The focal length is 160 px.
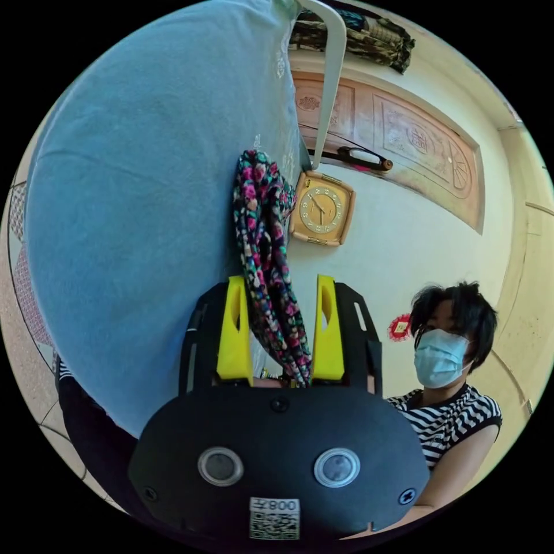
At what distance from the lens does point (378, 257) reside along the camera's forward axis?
1.242m

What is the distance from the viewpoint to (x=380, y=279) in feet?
4.242

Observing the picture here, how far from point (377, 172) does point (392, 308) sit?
1.266m

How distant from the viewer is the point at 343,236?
1.166 metres

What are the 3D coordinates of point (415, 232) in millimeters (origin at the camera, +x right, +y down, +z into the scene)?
(1248, -454, 1133)

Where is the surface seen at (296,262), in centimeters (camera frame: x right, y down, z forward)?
(13.2, -16.0, 132.9)

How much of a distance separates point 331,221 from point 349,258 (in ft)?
1.155

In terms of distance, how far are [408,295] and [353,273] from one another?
0.674m

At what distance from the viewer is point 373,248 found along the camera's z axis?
122.7 cm

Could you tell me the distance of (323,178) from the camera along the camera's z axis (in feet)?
3.226

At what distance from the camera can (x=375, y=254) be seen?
1.238 meters

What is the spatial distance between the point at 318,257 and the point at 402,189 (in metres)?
1.018

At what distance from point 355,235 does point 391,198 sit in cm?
49.7

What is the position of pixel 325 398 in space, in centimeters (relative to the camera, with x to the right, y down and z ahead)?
(1.6, 4.1, 4.7)

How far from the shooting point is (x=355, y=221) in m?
1.178

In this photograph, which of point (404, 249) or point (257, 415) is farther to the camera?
point (404, 249)

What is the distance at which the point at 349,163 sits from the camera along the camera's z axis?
103.2 cm

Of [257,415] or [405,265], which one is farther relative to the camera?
[405,265]

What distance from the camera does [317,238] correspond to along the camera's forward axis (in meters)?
1.146

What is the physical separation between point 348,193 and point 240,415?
1.357 meters

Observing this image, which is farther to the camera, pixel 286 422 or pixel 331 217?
pixel 331 217
